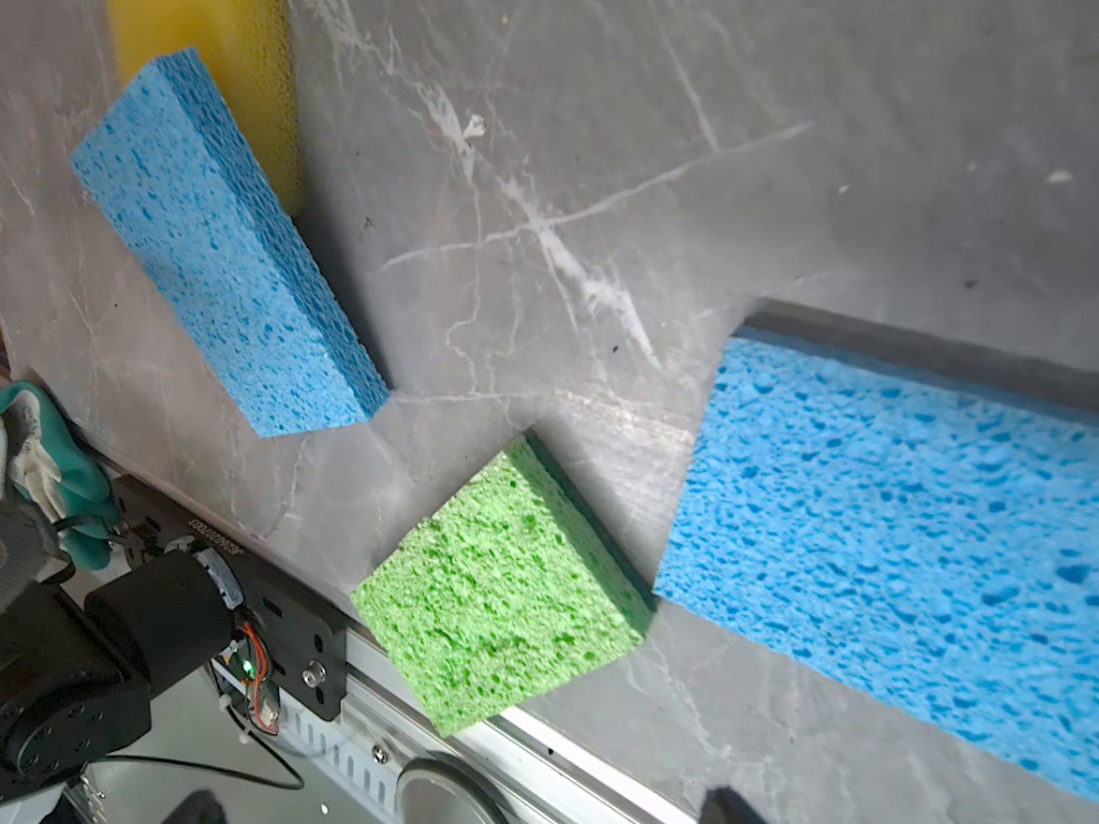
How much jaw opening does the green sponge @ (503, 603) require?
approximately 6.9 centimetres
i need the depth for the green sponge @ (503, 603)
approximately 21.8 centimetres
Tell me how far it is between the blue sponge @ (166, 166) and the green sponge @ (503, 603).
approximately 17.4 centimetres
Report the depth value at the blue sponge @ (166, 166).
approximately 20.3 centimetres
